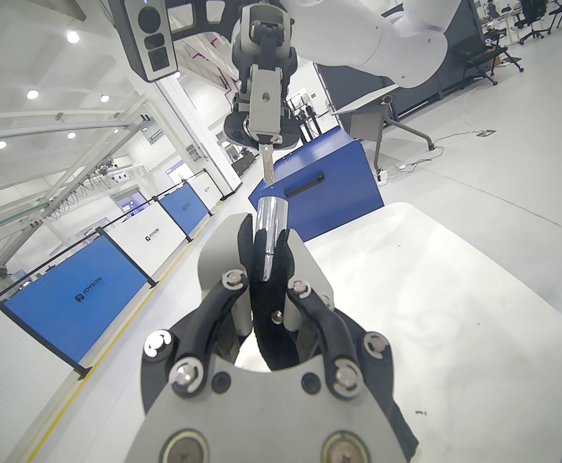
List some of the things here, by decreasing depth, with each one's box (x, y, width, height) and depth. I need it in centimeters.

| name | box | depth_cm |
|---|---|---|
| white barrier panel | [188, 172, 34, 38] | 588.2 |
| blue barrier panel | [159, 183, 50, 52] | 482.7 |
| white barrier panel | [108, 204, 78, 72] | 366.0 |
| black office chair | [451, 36, 73, 53] | 271.4 |
| blue barrier panel | [6, 237, 140, 125] | 241.1 |
| blue metal box | [249, 127, 135, 115] | 67.5 |

